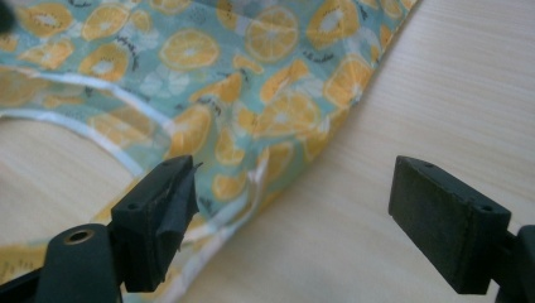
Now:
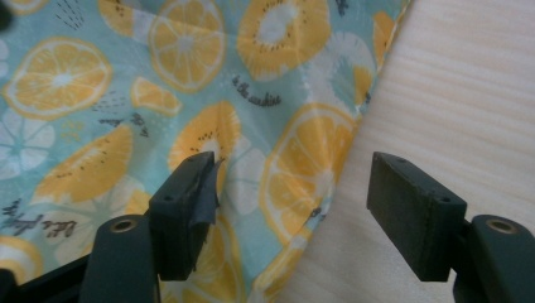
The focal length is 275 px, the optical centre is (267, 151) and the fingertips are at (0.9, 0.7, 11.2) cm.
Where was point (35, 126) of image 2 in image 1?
[177, 74]
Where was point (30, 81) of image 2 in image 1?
[172, 51]
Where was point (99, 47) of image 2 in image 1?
[212, 36]
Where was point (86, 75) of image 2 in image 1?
[204, 50]
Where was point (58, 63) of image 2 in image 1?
[187, 43]
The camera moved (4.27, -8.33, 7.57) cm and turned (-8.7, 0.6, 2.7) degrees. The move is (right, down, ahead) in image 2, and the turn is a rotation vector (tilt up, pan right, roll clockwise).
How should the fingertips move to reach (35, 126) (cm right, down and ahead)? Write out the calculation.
Same point in image 1: (177, 74)
Lens distortion: small
Without the rotation = (177, 74) rotated by (8.7, -0.6, -2.7) degrees = (164, 31)
Disparity in x = 164 - 35 = 129 px
Pixels from centre = 164 - 267 = -103 px
Depth = (focal length * move right - pixels from centre * move ahead) / disparity = (275 * 4.27 - (-103) * 7.57) / 129 = (1174.25 - (-779.71)) / 129 = 1953.96 / 129 = 15.1 cm
Right of the camera = (x - centre x) * depth / focal length = (35 - 267) * 15.1 / 275 = -12.7 cm
Down from the camera = (y - centre y) * depth / focal length = (126 - 151) * 15.1 / 275 = -1.4 cm
From the fingertips = (right, down, depth) - fingertips = (-12.7, -1.4, 15.1) - (0.9, 0.7, 11.2) = (-13.6, -2.1, 3.9) cm
Between the fingers? no
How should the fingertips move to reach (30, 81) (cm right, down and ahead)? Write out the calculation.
Same point in image 1: (172, 51)
Lens distortion: small
Without the rotation = (172, 51) rotated by (8.7, -0.6, -2.7) degrees = (156, 5)
Disparity in x = 156 - 30 = 126 px
Pixels from centre = 156 - 267 = -111 px
Depth = (focal length * move right - pixels from centre * move ahead) / disparity = (275 * 4.27 - (-111) * 7.57) / 126 = (1174.25 - (-840.27)) / 126 = 2014.52 / 126 = 16.0 cm
Right of the camera = (x - centre x) * depth / focal length = (30 - 267) * 16.0 / 275 = -13.8 cm
Down from the camera = (y - centre y) * depth / focal length = (81 - 151) * 16.0 / 275 = -4.1 cm
From the fingertips = (right, down, depth) - fingertips = (-13.8, -4.1, 16.0) - (0.9, 0.7, 11.2) = (-14.7, -4.8, 4.8) cm
Between the fingers? no
